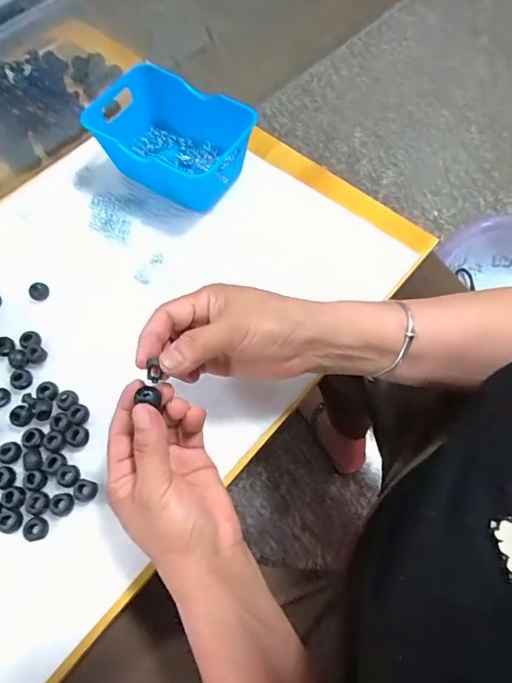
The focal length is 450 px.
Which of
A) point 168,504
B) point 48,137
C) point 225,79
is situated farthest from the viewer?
point 225,79

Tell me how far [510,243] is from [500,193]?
47.4cm

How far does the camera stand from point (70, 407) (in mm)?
381

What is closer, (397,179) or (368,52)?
(397,179)

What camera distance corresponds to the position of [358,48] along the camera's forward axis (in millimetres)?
1257

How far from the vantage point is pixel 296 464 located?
2.823 feet

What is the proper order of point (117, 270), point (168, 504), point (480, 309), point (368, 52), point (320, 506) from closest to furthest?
point (168, 504), point (480, 309), point (117, 270), point (320, 506), point (368, 52)

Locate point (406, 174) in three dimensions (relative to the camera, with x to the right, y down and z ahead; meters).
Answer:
(0.377, -0.418, 1.131)

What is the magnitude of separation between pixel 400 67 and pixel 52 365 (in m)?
1.226

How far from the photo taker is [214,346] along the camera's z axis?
0.975ft

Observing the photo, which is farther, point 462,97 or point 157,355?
point 462,97

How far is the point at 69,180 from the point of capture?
1.636ft

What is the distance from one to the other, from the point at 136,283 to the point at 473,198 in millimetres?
970

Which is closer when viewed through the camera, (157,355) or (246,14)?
(157,355)

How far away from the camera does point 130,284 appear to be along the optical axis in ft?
1.438

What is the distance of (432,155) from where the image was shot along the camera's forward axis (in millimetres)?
1141

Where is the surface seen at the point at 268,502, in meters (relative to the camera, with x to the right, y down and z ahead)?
(0.024, 0.298, 0.838)

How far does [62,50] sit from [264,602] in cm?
66.4

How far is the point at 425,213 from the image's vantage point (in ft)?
3.543

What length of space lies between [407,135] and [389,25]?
13.19 inches

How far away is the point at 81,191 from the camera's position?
486 millimetres

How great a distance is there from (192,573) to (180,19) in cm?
173.9

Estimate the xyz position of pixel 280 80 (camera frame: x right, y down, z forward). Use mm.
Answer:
(94, -1011, 1751)
